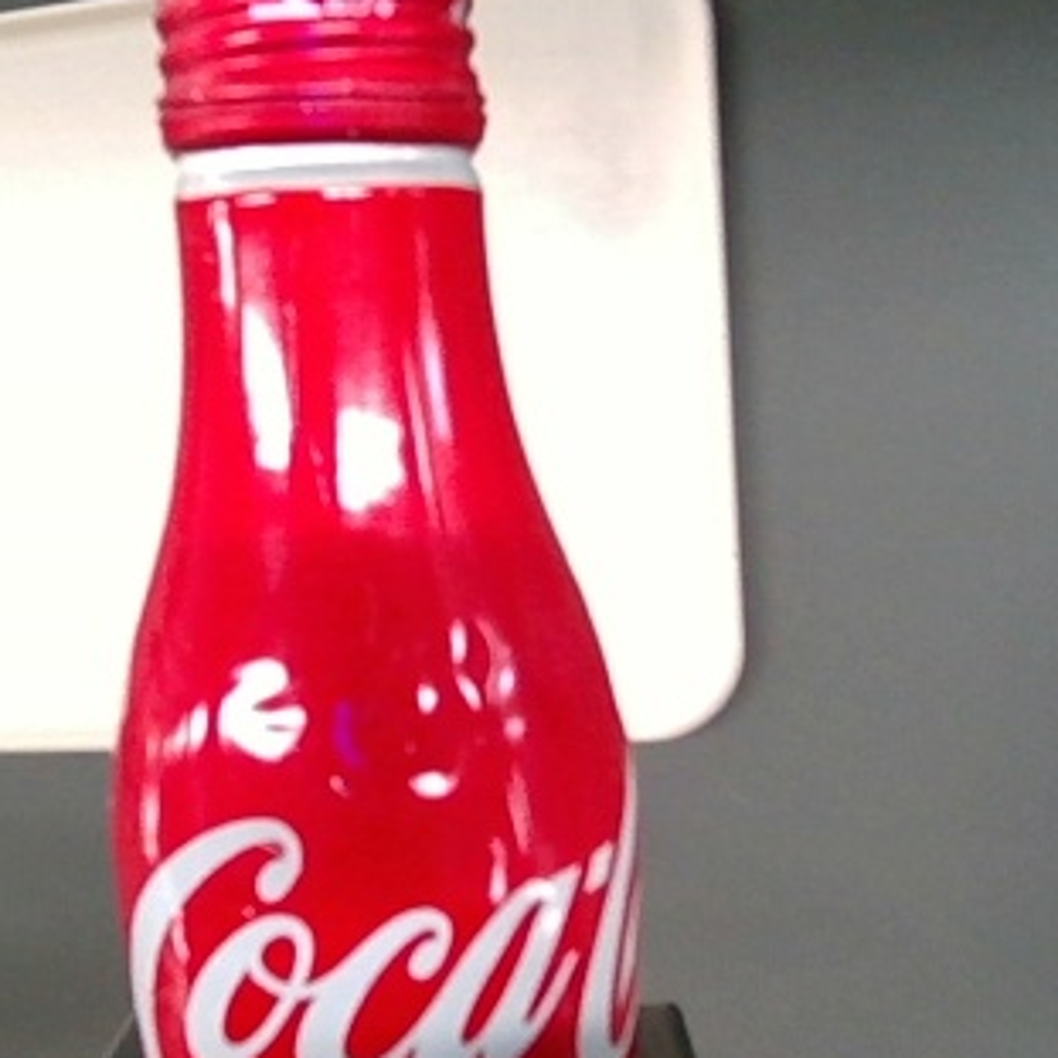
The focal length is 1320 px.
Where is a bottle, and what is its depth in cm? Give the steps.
Pixel: (372, 804)
Edges: (134, 666), (603, 666)
Apparent size = 603 - 134 = 469 px
Physical size ≈ 4.2 cm
Distance = focal length * physical size / apparent size = 1320 * 4.2 / 469 = 11.8 cm
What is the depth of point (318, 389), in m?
0.11
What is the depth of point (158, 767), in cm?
11.4
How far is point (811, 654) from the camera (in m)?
0.45
